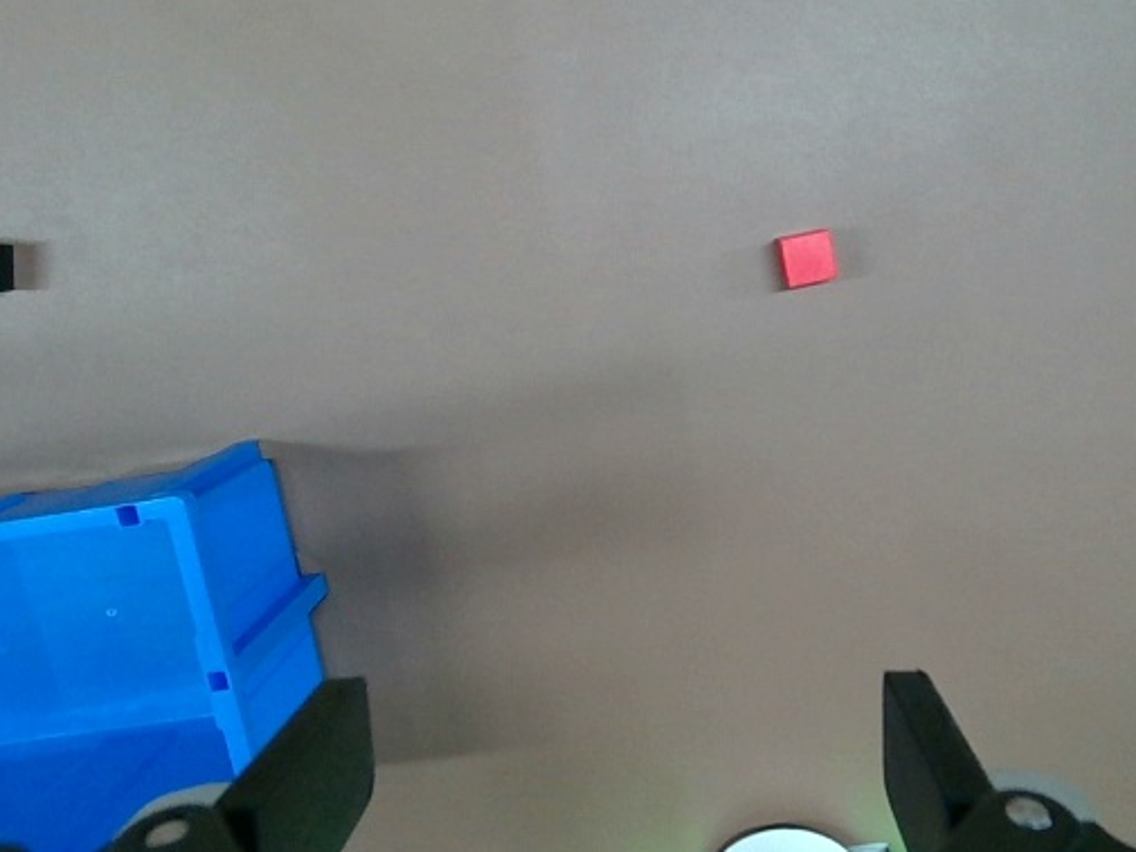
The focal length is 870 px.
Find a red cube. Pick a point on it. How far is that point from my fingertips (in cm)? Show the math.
Where the fingertips would meet: at (630, 691), depth ≈ 16.4 cm
Red cube: at (804, 259), depth ≈ 62.7 cm
Ahead = object depth - fingertip depth = 62.7 - 16.4 = 46.3 cm
Right of the fingertips ≈ 9.5 cm
Down from the fingertips ≈ -14.2 cm
Total distance = sqrt(ahead^2 + right^2 + down^2) = sqrt(46.3^2 + 9.5^2 + (-14.2)^2) = 49.4 cm
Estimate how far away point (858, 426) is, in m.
0.674
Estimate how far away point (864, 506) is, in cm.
68.6
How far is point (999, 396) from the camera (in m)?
0.667
